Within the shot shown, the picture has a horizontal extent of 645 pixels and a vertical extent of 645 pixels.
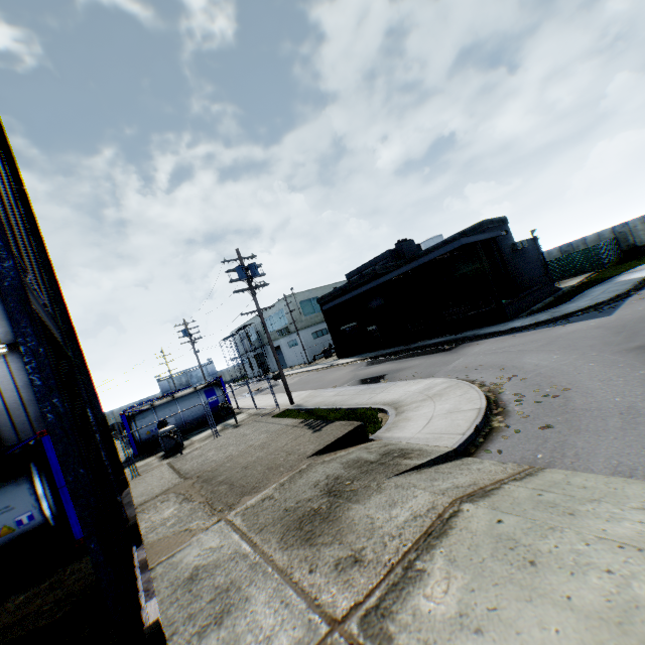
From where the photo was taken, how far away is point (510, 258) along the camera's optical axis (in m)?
24.8

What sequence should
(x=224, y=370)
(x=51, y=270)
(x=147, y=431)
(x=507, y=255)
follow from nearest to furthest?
(x=51, y=270), (x=147, y=431), (x=507, y=255), (x=224, y=370)

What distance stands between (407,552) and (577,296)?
22505 mm

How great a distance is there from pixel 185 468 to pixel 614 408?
499 inches

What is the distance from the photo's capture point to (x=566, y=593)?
2859mm

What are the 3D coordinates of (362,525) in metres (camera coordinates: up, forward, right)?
(-3.04, 4.83, 0.60)

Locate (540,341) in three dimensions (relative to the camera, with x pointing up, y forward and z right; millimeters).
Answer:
(-810, 14008, 9477)

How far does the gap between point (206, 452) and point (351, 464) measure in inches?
324

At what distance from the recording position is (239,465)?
388 inches

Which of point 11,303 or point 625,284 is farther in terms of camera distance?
point 625,284

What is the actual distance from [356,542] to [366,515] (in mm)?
576

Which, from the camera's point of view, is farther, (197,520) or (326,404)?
(326,404)

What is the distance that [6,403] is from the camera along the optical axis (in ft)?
34.4

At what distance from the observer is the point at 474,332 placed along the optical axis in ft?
69.8

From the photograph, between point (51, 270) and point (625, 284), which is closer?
point (51, 270)

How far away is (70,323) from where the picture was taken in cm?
1147

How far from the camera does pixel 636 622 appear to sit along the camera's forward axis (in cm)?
247

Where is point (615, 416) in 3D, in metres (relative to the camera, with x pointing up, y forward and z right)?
(-1.89, 6.48, 5.88)

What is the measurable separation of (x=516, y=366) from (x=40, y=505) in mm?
14910

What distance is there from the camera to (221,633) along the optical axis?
150 inches

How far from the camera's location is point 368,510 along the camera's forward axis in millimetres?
5148

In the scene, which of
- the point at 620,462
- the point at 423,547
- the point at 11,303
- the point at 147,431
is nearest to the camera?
the point at 11,303

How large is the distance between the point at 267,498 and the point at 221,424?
15850mm
